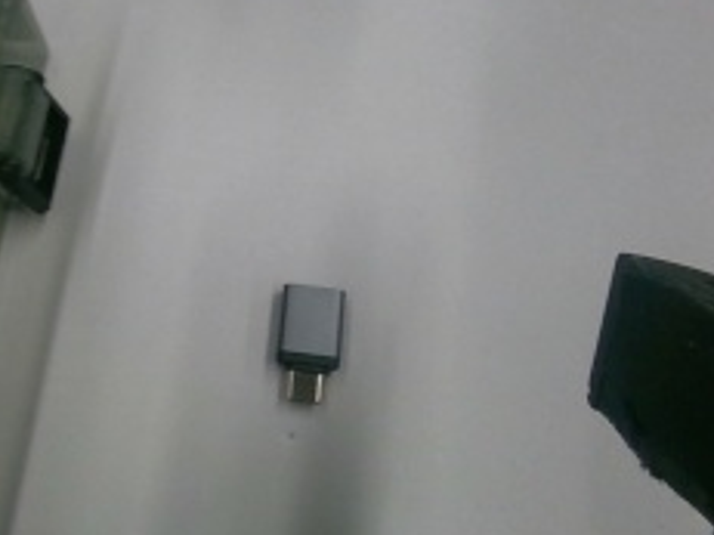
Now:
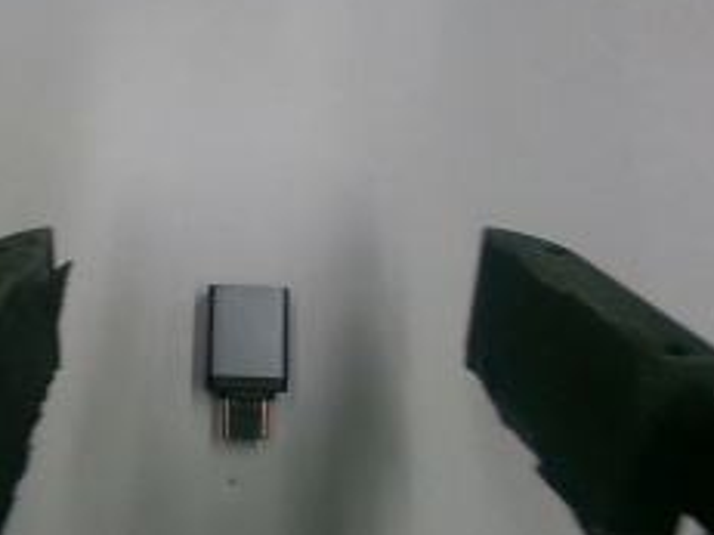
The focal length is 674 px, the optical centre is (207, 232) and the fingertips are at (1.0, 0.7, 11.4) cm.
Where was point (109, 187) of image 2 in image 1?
[211, 205]
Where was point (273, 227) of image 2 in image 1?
[337, 244]
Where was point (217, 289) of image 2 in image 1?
[290, 287]
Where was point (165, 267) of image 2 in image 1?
[250, 268]
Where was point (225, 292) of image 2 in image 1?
[296, 290]
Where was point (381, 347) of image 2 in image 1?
[417, 342]
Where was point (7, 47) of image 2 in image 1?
[144, 98]
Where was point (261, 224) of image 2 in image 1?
[327, 241]
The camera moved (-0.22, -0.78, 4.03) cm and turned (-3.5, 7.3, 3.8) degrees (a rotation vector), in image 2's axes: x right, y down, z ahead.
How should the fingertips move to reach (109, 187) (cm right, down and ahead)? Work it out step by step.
In image 1: (211, 205)
Lens distortion: small
Without the rotation = (211, 205) rotated by (3.5, -7.3, -3.8) degrees = (121, 166)
Shift in y = 166 − 187 = -21 px
Pixels from centre = 166 − 232 = -66 px
Depth = (focal length × move down − pixels from centre × move ahead) / shift = (674 × (-0.78) − (-66) × 4.03) / (-21) = (-525.72 − (-265.98)) / (-21) = -259.74 / (-21) = 12.4 cm
Right of the camera = (x − centre x) × depth / focal length = (109 − 207) × 12.4 / 674 = -1.8 cm
Down from the camera = (y − centre y) × depth / focal length = (187 − 232) × 12.4 / 674 = -0.8 cm
Offset = (right, down, depth) − fingertips = (-1.8, -0.8, 12.4) − (1.0, 0.7, 11.4) = (-2.8, -1.5, 1.0) cm
Between the fingers? maybe
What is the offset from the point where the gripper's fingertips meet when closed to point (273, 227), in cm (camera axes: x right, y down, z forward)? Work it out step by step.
In image 1: (337, 244)
Lens distortion: small
Without the rotation = (337, 244) rotated by (3.5, -7.3, -3.8) degrees = (249, 197)
Shift in y = 197 − 227 = -30 px
Pixels from centre = 197 − 232 = -35 px
Depth = (focal length × move down − pixels from centre × move ahead) / shift = (674 × (-0.78) − (-35) × 4.03) / (-30) = (-525.72 − (-141.05)) / (-30) = -384.67 / (-30) = 12.8 cm
Right of the camera = (x − centre x) × depth / focal length = (273 − 207) × 12.8 / 674 = 1.3 cm
Down from the camera = (y − centre y) × depth / focal length = (227 − 232) × 12.8 / 674 = -0.1 cm
Offset = (right, down, depth) − fingertips = (1.3, -0.1, 12.8) − (1.0, 0.7, 11.4) = (0.3, -0.8, 1.4) cm
Between the fingers? no
